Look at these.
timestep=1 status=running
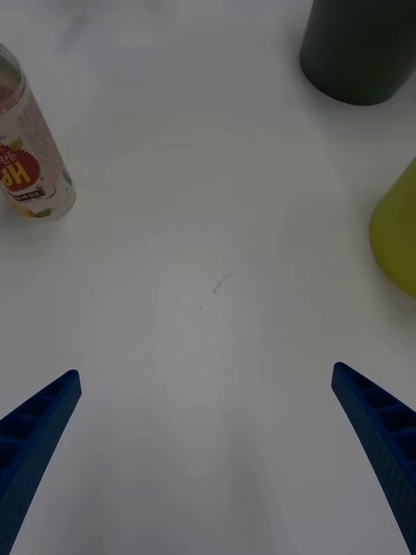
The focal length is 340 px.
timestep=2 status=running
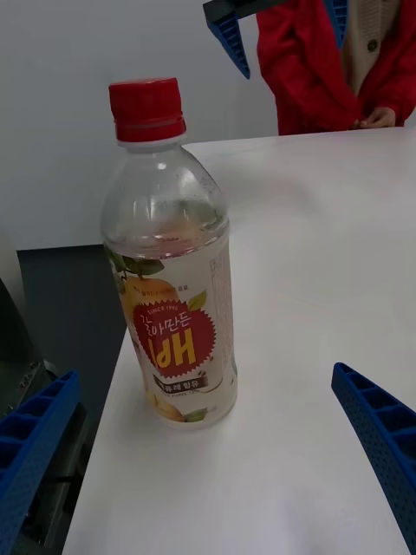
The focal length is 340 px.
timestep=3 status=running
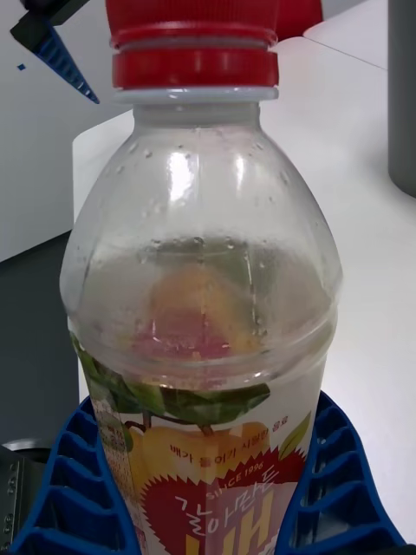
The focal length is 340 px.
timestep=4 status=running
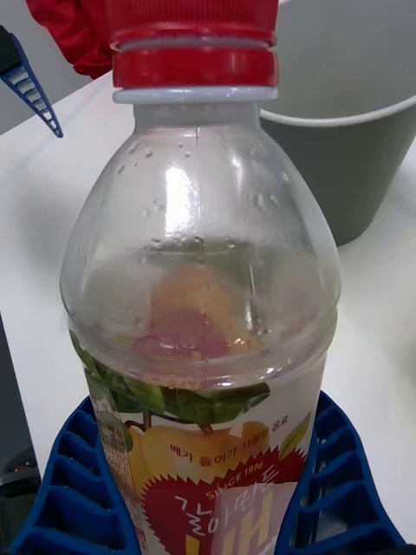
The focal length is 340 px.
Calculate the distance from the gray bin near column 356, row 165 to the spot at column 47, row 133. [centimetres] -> 67 cm
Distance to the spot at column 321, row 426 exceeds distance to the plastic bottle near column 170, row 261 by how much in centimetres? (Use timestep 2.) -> 7 cm
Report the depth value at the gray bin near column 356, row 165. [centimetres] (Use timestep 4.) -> 31 cm
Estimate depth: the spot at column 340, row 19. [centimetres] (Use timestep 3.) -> 78 cm
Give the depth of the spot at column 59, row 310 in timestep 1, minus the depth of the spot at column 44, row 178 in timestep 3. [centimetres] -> -129 cm
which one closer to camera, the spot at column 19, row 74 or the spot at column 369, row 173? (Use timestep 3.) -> the spot at column 369, row 173
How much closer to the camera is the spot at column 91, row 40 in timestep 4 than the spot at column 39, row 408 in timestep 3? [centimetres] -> 49 cm
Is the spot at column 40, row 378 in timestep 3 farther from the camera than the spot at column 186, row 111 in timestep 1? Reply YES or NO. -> YES
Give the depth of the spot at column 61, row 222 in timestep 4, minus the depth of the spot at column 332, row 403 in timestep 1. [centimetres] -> 27 cm
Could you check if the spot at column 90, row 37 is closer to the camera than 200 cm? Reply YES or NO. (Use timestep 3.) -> YES
